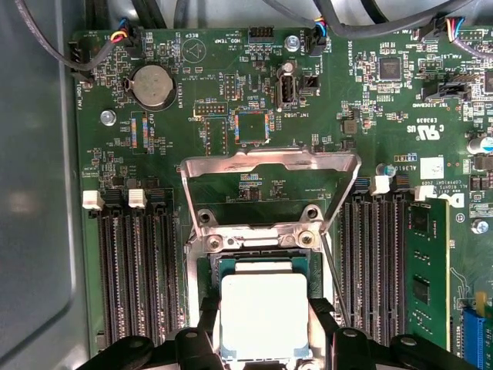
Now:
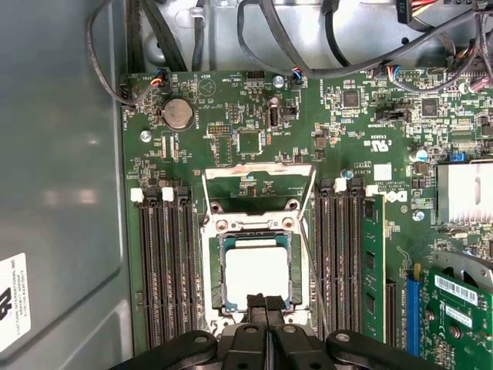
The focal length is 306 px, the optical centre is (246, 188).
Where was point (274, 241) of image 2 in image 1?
[289, 265]
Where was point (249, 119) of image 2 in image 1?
[252, 96]
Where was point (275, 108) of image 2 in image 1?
[289, 77]
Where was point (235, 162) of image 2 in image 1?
[233, 154]
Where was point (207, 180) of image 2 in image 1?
[192, 179]
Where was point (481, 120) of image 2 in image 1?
out of view
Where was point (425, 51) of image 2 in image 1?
[486, 6]
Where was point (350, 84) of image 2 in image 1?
[388, 48]
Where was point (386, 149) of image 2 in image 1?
[436, 136]
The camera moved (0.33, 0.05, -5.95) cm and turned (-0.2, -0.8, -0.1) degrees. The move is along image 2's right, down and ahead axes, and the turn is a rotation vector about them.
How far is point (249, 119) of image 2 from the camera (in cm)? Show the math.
Same point in image 1: (252, 96)
Lens distortion: small
With the camera's turn undone = (252, 96) rotated by (0.2, 0.8, 0.1) degrees = (256, 95)
Parallax in y = 95 - 119 = -24 px
Pixels from centre = 95 - 188 = -93 px
Depth = (focal length · move down - pixels from centre · move ahead) / parallax = (306 · 0.05 - (-93) · (-5.95)) / (-24) = (15.3 - 553.35) / (-24) = -538.05 / (-24) = 22.4 cm
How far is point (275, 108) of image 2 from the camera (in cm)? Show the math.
Same point in image 1: (289, 77)
Lens distortion: small
With the camera's turn undone = (289, 77) rotated by (0.2, 0.8, 0.1) degrees = (294, 76)
Parallax in y = 76 - 108 = -32 px
Pixels from centre = 76 - 188 = -112 px
Depth = (focal length · move down - pixels from centre · move ahead) / parallax = (306 · 0.05 - (-112) · (-5.95)) / (-32) = (15.3 - 666.4) / (-32) = -651.1 / (-32) = 20.3 cm
